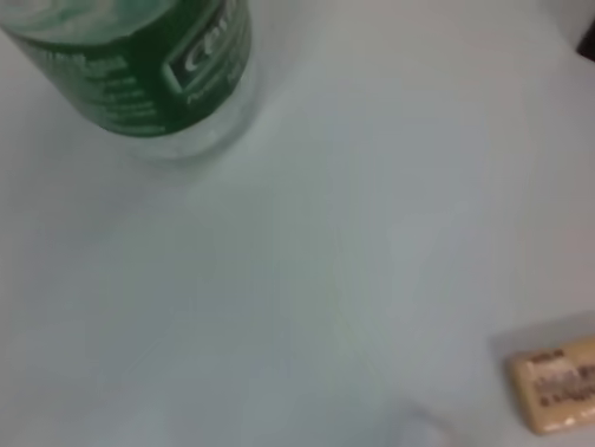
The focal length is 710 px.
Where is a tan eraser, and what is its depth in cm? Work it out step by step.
Pixel: (564, 384)
Opposite edges: (562, 346), (583, 423)
Span in pixels = √((583 − 562)² + (423 − 346)²) = 80 px
True span ≈ 2.1 cm
Distance from the camera = focal length × true span / span in pixels = 710 × 2.1 / 80 = 18.6 cm
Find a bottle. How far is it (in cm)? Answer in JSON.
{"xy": [161, 71], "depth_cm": 16.8}
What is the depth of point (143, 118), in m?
0.187
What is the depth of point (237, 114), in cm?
21.1
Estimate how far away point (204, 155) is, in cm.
22.9
